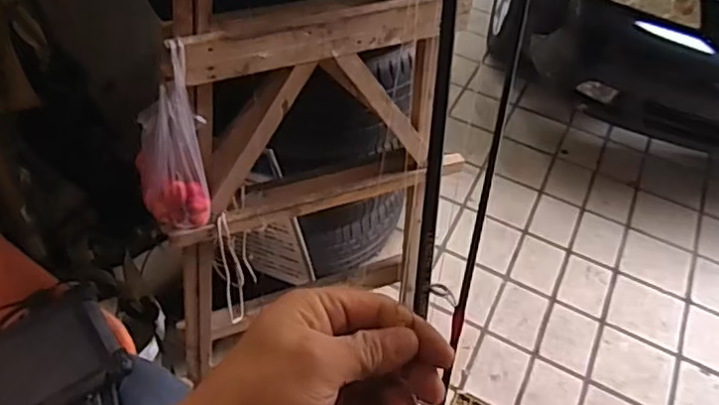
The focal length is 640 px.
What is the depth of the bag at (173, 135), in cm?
114.9
